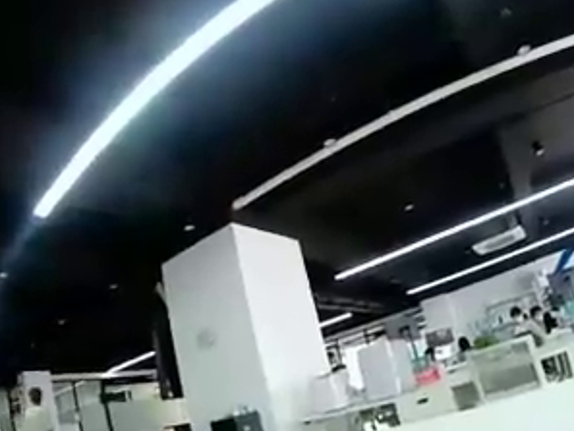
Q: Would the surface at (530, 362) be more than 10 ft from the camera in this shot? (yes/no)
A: No.
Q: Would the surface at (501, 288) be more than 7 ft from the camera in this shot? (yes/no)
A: Yes.
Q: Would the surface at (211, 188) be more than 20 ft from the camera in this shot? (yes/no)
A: No.
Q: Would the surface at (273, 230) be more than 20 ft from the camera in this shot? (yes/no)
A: No.
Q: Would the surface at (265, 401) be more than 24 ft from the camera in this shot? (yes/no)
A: No.
